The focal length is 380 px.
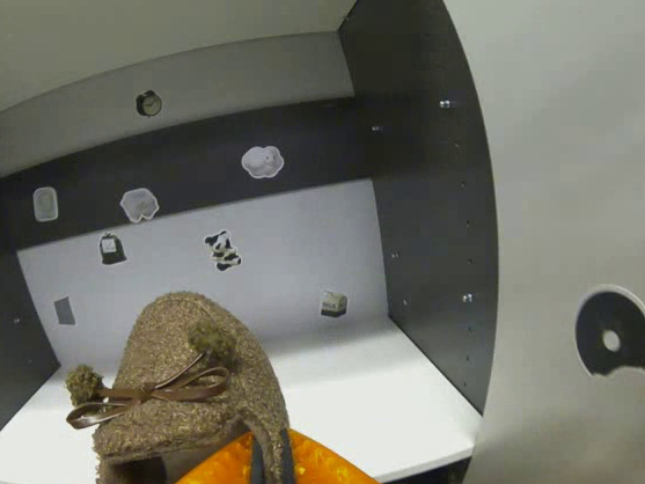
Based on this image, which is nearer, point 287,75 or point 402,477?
point 402,477

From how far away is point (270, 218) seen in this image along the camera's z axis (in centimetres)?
49.5

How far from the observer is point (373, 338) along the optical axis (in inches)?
19.84

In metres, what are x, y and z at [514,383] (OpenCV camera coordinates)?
(0.126, 0.098, 0.197)

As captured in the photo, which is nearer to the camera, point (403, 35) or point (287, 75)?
point (403, 35)

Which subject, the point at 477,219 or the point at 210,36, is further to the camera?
the point at 210,36

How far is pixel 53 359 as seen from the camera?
0.449 meters

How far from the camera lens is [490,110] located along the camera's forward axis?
0.180 metres

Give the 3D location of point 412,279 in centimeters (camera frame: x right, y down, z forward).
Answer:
(10.7, 4.9, 42.4)

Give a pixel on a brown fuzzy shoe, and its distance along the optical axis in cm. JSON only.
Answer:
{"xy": [182, 386], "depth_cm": 13.1}

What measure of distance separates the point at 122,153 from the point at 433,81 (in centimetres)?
39.8

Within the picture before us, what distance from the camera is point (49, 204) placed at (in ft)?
1.389

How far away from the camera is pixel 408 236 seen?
1.359ft

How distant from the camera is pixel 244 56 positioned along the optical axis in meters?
0.439

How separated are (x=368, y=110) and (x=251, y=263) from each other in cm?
27.8

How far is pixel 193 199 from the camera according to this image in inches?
18.48

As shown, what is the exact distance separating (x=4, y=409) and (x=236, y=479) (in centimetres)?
43.7

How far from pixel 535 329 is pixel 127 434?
0.204m
